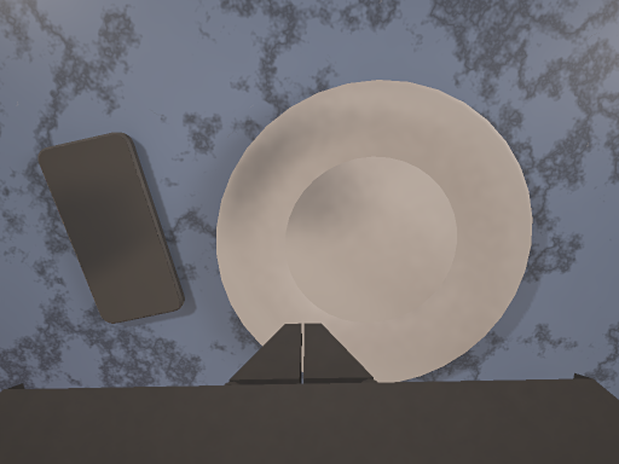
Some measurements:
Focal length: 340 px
So how far away from us is the spot at [305, 198] in this picture in cm? Round it. Digits only.
26
I want to know how far the plate seen at [377, 226] is from the camera. Give it in cm. Round it. Digits only.
27
For this photo, is the spot at [556, 301] or the spot at [146, 25] closer to the camera?
spot at [146, 25]
Which is closer to the camera if you compare the spot at [32, 376] and the spot at [468, 103]?
spot at [468, 103]
